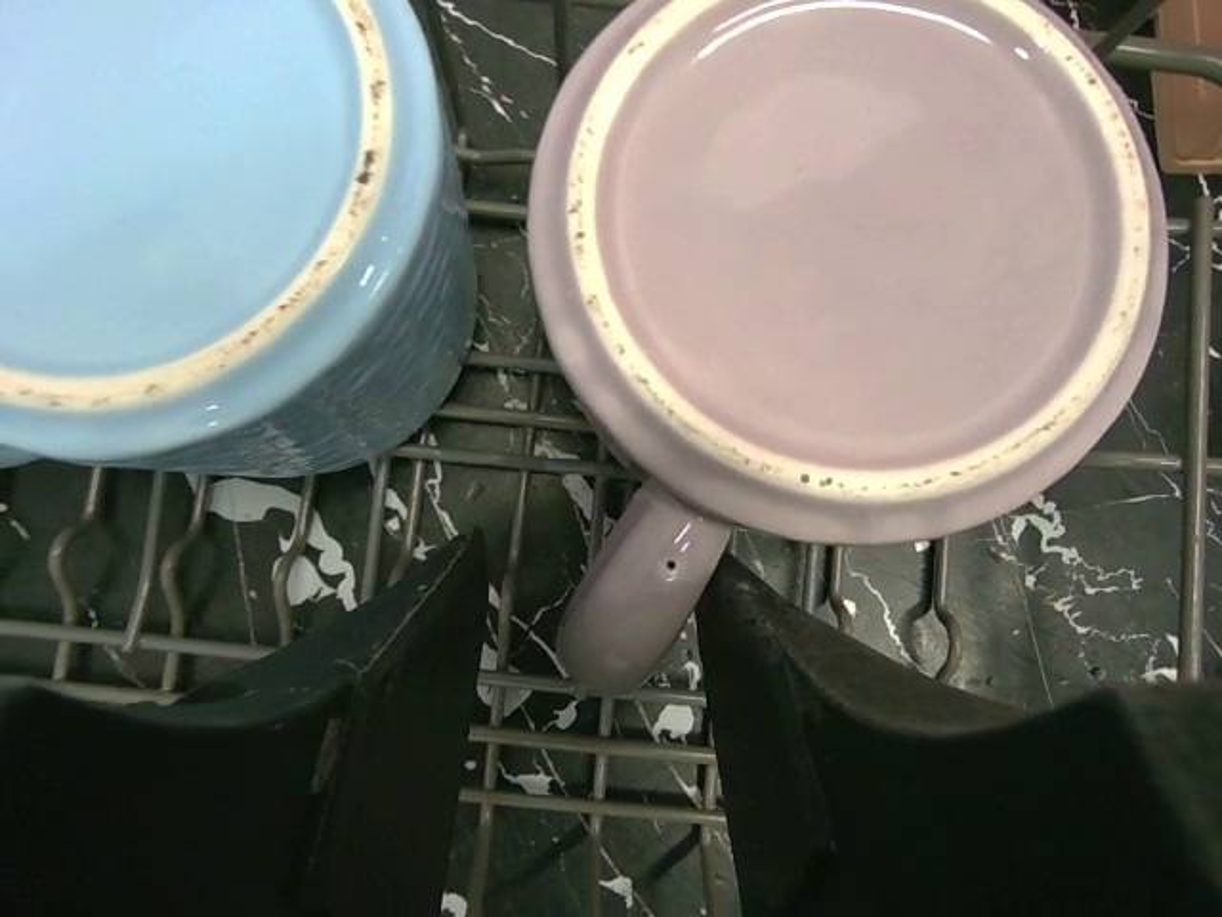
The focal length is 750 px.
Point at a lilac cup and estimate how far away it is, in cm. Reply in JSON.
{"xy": [850, 230], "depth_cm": 11.4}
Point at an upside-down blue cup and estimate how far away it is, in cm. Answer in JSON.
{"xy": [193, 191], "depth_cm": 11.3}
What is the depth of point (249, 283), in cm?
11.2
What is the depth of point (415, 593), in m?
0.113
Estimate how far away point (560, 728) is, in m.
0.199
